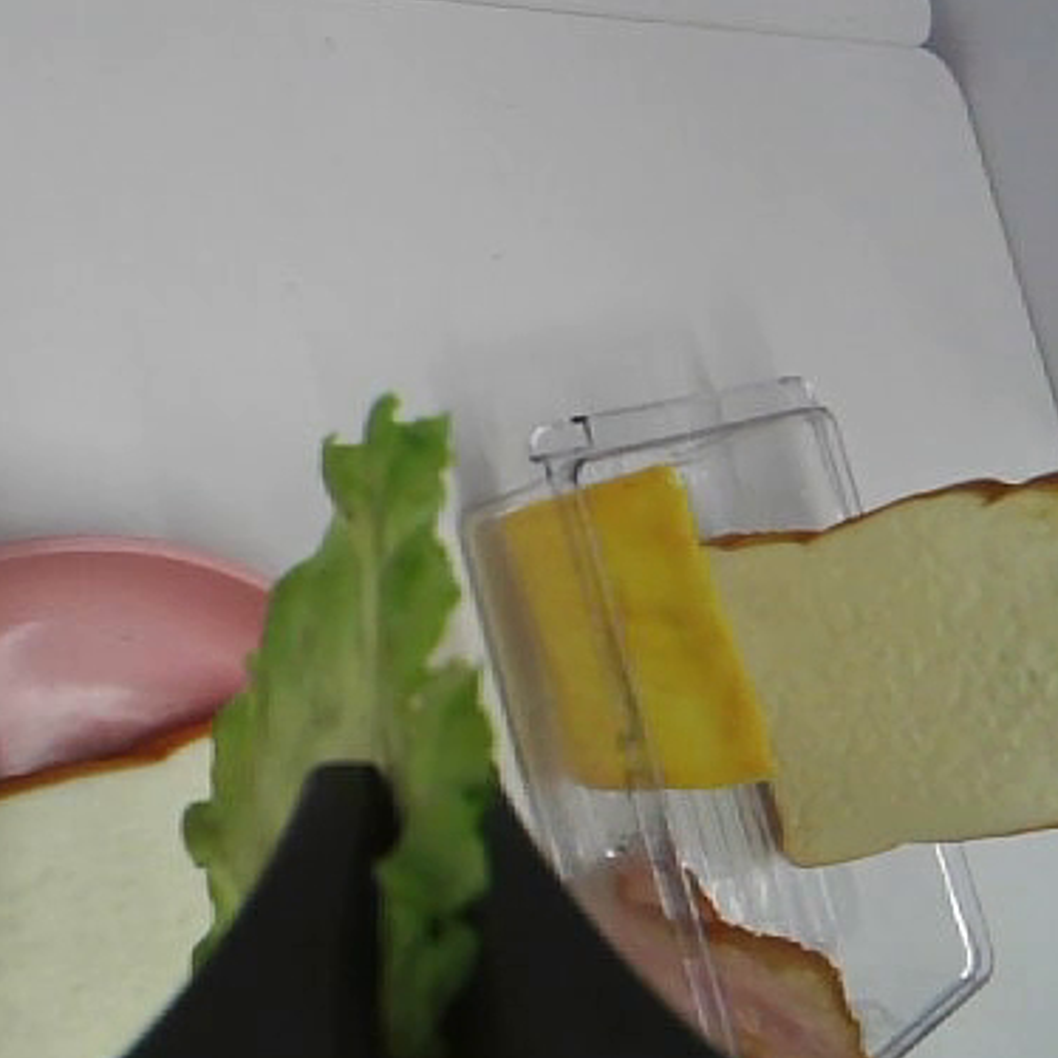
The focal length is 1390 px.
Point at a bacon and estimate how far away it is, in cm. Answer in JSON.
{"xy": [799, 1039], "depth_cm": 33.3}
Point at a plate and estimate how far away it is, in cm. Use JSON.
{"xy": [38, 654], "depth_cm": 30.1}
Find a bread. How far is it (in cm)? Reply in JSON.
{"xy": [980, 663], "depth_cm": 40.9}
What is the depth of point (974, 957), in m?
0.44
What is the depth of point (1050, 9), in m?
0.66
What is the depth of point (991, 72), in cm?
68.3
